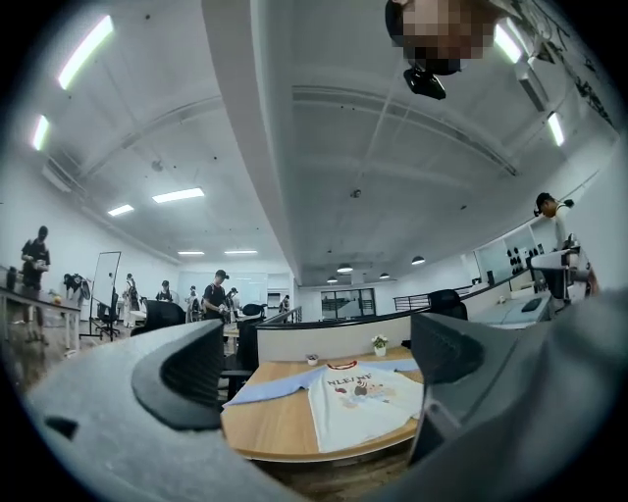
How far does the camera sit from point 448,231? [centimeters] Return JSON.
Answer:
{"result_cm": 476.8}
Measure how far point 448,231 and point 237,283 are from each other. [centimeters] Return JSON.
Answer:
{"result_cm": 841.6}
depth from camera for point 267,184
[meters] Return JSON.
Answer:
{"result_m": 1.224}
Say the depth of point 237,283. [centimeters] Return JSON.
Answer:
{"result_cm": 511.2}
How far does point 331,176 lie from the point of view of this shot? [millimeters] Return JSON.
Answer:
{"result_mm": 2917}
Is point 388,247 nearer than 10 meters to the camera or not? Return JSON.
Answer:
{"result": true}
